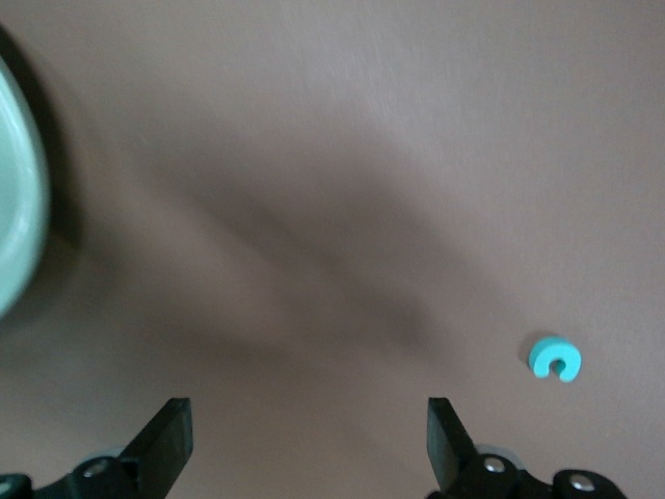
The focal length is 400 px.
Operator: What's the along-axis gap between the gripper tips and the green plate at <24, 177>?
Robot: About 2.9cm, forward only.
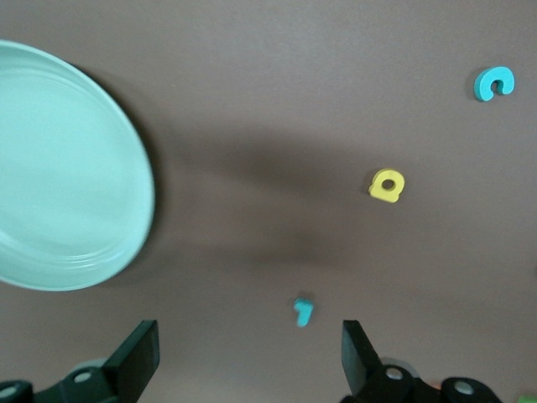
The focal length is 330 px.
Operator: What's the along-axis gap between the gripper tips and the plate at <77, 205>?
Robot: About 11.9cm, forward only.
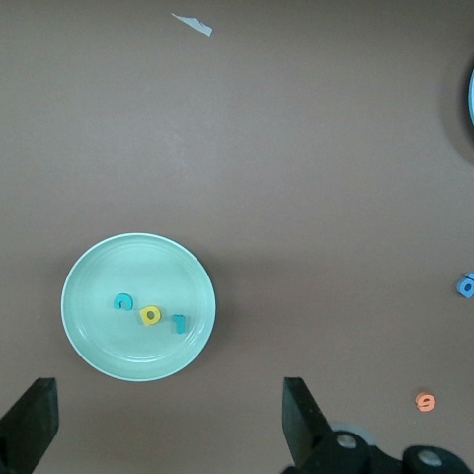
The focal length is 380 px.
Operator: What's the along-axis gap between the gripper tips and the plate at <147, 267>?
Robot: About 34.3cm, forward only.
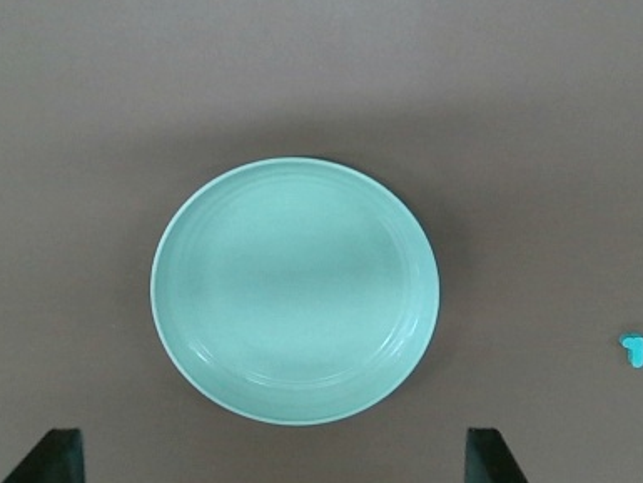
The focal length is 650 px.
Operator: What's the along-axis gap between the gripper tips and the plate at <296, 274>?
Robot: About 29.7cm, forward only.
